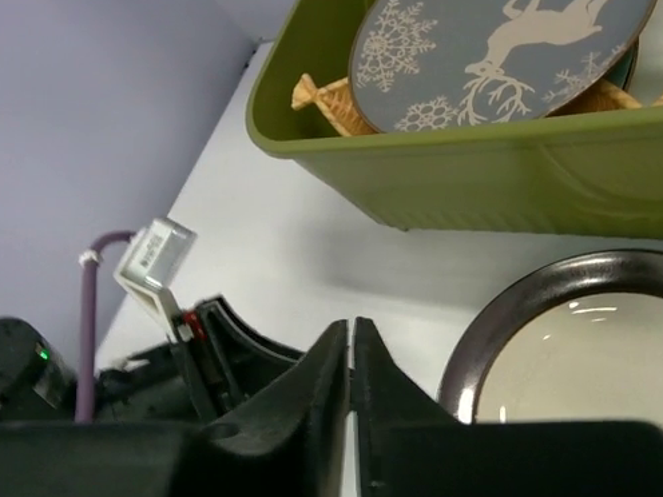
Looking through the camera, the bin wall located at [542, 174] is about 30.3 centimetres away.
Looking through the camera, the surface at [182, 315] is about 31.4 centimetres away.
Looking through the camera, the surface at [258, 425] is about 7.9 centimetres away.
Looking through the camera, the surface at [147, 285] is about 30.5 centimetres away.
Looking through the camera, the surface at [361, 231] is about 52.8 centimetres away.
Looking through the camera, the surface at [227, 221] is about 68.2 centimetres away.
